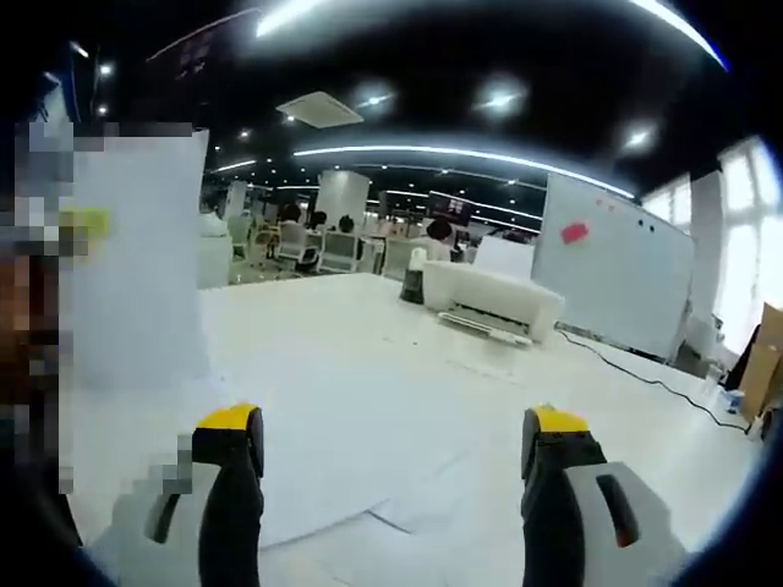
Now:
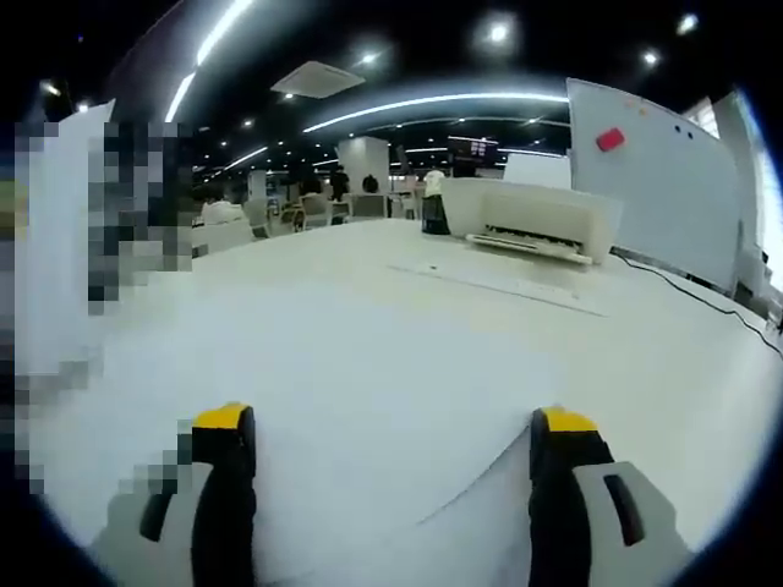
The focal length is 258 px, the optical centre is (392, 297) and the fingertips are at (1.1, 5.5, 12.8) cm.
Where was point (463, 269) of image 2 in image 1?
[431, 344]
